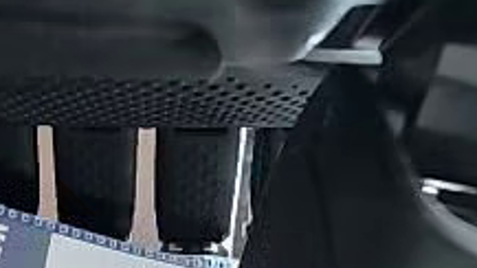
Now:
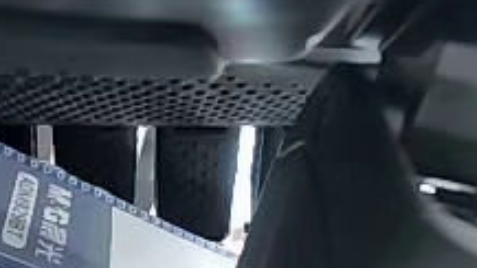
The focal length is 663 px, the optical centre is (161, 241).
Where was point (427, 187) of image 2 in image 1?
on the gripper
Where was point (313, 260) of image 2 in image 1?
on the gripper
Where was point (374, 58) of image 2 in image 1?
on the gripper
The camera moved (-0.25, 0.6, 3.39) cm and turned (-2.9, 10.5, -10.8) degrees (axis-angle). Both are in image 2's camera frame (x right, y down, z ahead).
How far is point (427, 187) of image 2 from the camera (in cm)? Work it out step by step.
In image 1: it moves with the camera, so can't triangulate
Depth ~ 5.8 cm
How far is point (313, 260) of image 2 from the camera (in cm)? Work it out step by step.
In image 1: it moves with the camera, so can't triangulate
Depth ~ 6.1 cm
